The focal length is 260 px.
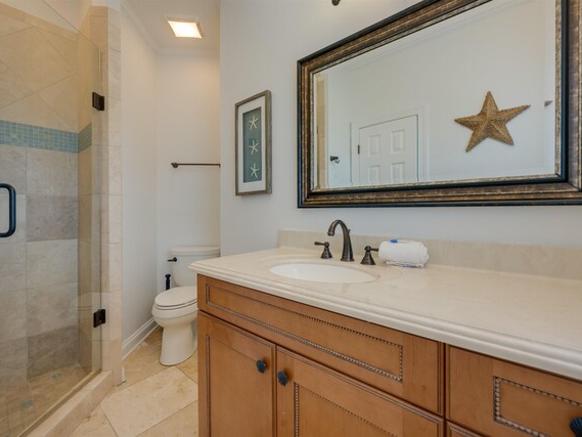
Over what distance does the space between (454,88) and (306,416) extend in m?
1.13

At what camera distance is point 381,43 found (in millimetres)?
1060

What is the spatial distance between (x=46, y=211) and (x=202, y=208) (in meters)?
1.15

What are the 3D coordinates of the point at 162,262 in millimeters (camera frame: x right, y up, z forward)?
(-1231, -421, 2560)

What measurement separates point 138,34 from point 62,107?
0.99 meters

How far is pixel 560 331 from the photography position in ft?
1.35

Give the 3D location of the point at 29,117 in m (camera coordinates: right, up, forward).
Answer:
(-1.50, 0.58, 1.56)

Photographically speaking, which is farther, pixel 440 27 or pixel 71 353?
pixel 71 353

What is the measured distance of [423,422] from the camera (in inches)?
19.4

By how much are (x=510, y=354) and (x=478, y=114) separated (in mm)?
770

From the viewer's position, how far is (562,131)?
2.30ft

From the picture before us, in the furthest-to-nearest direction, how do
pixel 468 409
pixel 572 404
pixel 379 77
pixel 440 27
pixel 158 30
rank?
pixel 158 30
pixel 379 77
pixel 440 27
pixel 468 409
pixel 572 404

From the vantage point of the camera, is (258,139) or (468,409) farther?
(258,139)

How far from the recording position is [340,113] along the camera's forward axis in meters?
1.22

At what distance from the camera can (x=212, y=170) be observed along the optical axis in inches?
104

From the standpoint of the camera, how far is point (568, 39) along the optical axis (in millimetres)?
690

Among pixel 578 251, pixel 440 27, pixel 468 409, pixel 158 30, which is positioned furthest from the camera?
pixel 158 30

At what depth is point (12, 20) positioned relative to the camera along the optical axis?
54.8 inches

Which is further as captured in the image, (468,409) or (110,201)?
(110,201)

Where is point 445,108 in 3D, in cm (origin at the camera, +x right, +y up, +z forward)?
(55, 39, 92)

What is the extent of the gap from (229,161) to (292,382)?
1434 mm

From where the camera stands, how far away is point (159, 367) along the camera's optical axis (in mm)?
1861

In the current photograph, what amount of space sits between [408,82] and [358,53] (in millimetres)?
278
